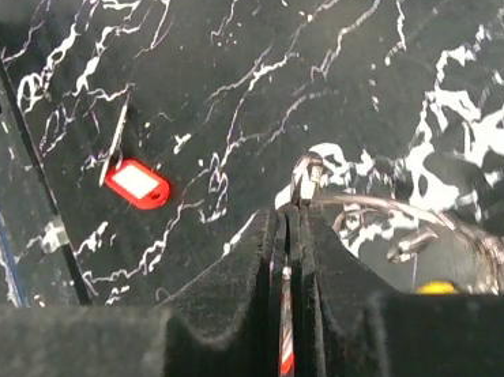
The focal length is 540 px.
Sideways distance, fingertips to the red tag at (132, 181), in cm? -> It comes to 8.9 cm to the left.
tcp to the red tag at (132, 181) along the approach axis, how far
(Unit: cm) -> 10.5 cm from the fingertips.
